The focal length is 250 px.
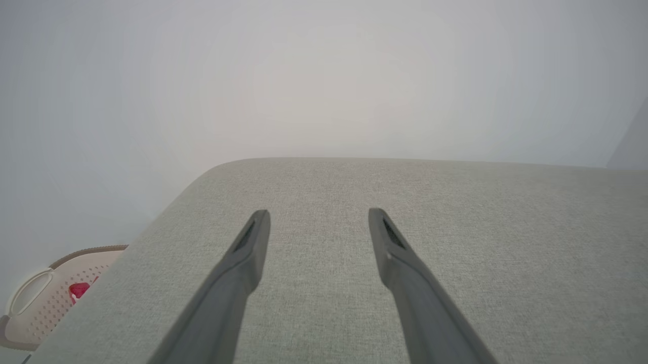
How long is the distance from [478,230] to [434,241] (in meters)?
0.057

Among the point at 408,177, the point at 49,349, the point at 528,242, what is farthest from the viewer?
the point at 408,177

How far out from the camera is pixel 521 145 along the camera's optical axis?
0.623 meters

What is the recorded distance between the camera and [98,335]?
0.207 metres

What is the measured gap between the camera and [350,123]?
0.621 meters

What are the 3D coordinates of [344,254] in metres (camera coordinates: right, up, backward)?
(0.025, -0.086, -0.271)

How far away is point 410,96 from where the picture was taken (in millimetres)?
582

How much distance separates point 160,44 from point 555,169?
82.1cm

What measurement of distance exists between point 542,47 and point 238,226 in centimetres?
70.4

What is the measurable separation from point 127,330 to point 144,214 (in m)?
0.718

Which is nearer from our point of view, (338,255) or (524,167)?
(338,255)

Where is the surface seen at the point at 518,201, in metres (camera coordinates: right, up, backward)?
(0.260, -0.035, -0.323)

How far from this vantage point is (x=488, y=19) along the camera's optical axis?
492 millimetres

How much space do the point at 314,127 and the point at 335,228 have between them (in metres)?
0.377

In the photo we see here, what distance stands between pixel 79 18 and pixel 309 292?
74.1 centimetres

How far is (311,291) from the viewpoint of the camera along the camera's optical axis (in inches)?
9.32

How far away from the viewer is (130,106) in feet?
2.056

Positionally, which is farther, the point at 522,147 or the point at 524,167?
the point at 522,147

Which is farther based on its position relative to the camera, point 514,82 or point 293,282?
point 514,82

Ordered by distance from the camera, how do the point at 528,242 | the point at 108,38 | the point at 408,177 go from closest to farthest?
1. the point at 528,242
2. the point at 408,177
3. the point at 108,38

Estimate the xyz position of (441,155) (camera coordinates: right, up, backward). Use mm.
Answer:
(312, 51, -648)

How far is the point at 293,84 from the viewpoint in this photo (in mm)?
584

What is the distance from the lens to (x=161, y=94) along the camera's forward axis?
0.611 m
